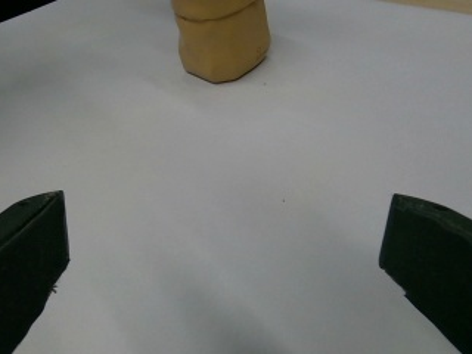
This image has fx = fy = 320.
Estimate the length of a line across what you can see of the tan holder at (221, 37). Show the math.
True size ≈ 8.1 cm
Edge pixels: (179, 42), (269, 42)
Size in the image = 269 - 179 = 90 px
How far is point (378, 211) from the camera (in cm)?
17.9
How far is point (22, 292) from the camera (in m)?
0.069
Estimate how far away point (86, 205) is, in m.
0.219
